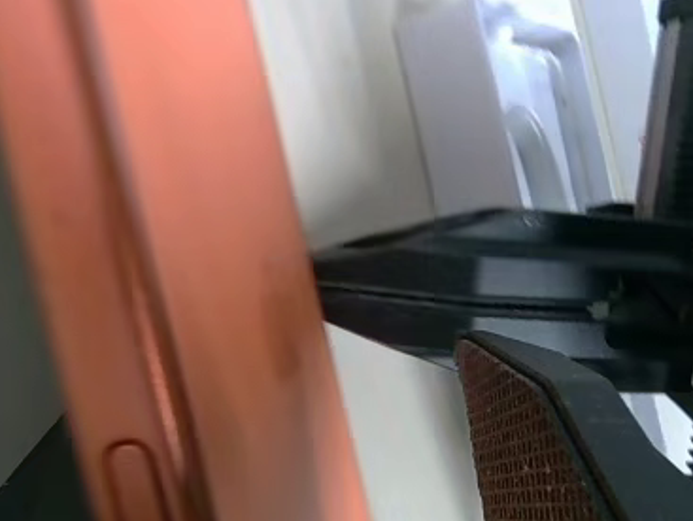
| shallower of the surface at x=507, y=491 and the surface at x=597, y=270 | The surface at x=507, y=491 |
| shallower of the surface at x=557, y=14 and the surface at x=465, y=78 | The surface at x=465, y=78 |
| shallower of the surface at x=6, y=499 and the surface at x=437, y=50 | The surface at x=6, y=499 |
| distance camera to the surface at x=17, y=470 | 7.1 centimetres |
